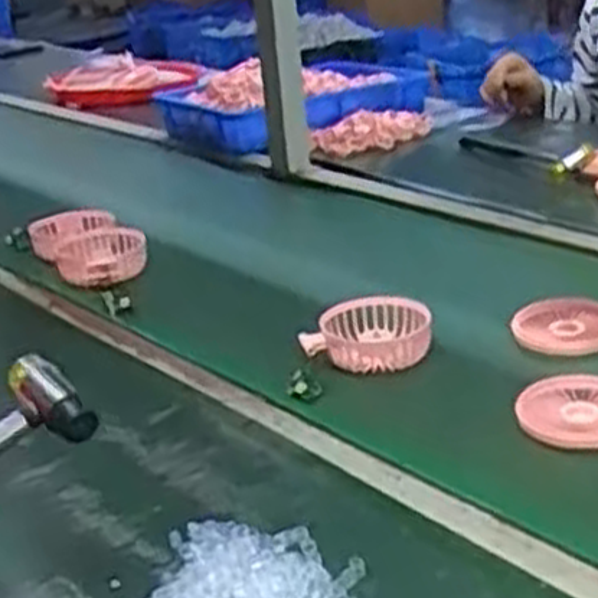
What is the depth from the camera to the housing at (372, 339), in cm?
88.4
